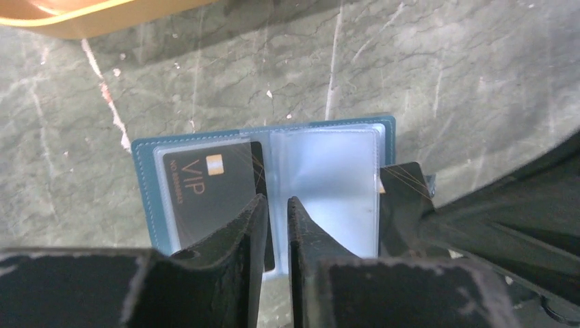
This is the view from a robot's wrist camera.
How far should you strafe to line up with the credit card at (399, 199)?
right 69 mm
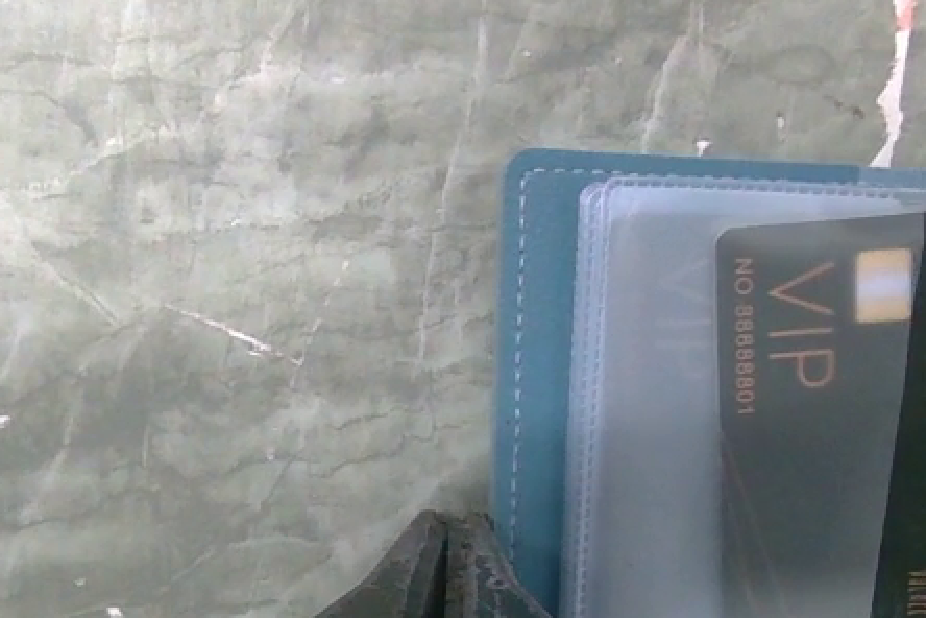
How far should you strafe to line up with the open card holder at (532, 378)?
right 14 mm
